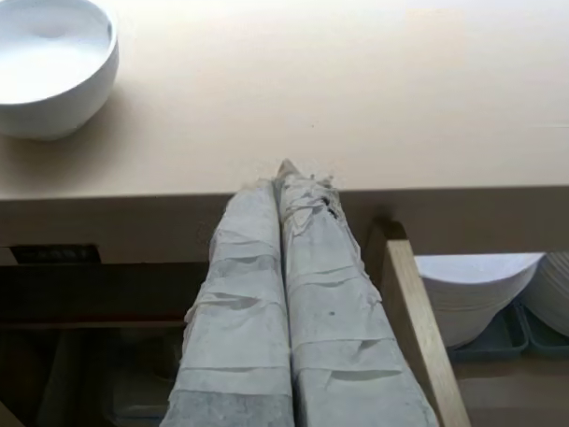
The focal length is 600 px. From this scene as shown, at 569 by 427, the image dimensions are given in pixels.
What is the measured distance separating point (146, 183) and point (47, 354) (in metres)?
0.682

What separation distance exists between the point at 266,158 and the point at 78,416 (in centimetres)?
82.2

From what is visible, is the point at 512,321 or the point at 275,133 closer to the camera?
the point at 275,133

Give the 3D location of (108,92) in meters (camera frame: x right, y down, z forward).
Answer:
(-0.116, -0.079, 0.389)

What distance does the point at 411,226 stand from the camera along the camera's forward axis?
16.70 inches

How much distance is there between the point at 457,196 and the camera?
401 mm

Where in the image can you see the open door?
(432, 376)

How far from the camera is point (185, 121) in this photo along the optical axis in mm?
406

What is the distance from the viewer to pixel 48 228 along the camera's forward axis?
1.275ft

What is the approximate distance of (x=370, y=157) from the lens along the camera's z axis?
0.399 m

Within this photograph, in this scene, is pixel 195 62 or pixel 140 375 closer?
pixel 195 62

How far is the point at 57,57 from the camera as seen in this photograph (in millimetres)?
413

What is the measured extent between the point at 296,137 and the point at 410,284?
0.121m

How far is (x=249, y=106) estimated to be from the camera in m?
0.418

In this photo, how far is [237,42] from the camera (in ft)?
1.495

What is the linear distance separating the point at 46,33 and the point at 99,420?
79.5cm

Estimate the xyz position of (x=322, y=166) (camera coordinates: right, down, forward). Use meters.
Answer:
(0.023, -0.029, 0.392)
